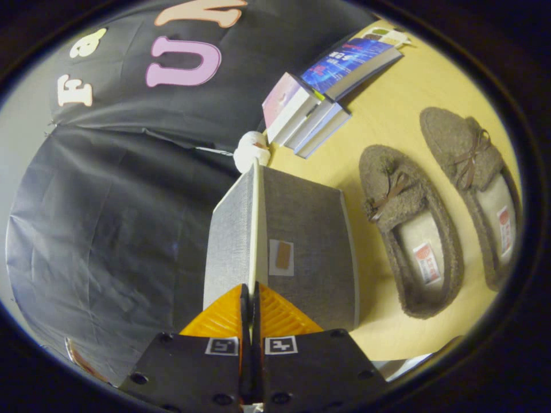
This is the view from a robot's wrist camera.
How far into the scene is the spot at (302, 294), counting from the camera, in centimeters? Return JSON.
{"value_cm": 17.2}
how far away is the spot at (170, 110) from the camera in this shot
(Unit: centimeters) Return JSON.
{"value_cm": 67.3}
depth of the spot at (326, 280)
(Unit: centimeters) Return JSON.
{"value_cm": 19.9}
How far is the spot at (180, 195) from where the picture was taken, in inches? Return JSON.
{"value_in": 29.8}
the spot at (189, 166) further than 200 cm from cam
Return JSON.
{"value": false}
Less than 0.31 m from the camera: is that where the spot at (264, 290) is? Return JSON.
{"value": true}
